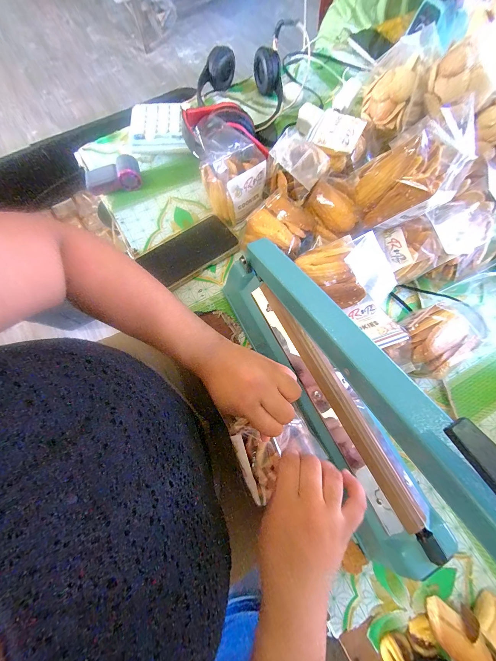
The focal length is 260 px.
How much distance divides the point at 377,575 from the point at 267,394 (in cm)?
28.5

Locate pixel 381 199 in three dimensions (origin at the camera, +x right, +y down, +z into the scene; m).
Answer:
(0.165, -0.162, 0.323)

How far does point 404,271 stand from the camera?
0.375 meters

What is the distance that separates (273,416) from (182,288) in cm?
26.4

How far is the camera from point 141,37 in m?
1.527

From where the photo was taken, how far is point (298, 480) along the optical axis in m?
0.222

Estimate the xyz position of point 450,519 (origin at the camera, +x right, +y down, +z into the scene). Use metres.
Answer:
(0.262, 0.244, 0.339)

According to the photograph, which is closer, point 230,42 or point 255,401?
point 255,401

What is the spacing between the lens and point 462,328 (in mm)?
339

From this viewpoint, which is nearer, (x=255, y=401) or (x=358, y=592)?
(x=255, y=401)

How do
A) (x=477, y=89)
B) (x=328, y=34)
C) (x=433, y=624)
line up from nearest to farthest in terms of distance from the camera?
(x=433, y=624), (x=477, y=89), (x=328, y=34)

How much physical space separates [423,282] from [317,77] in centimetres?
51.1

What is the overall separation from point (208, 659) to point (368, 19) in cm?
124.1

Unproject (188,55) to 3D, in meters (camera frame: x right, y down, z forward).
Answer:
(-0.354, -1.628, 1.553)

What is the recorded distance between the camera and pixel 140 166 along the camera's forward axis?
0.497 metres

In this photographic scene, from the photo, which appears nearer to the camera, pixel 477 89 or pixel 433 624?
pixel 433 624

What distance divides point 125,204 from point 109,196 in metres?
0.033

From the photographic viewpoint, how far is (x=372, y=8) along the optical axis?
682mm

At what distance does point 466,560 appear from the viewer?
326 millimetres

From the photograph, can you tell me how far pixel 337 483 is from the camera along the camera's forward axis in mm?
223

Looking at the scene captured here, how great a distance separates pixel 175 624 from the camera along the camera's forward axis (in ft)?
0.660

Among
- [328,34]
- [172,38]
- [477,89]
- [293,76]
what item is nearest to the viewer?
[477,89]

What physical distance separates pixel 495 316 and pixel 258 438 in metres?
0.435
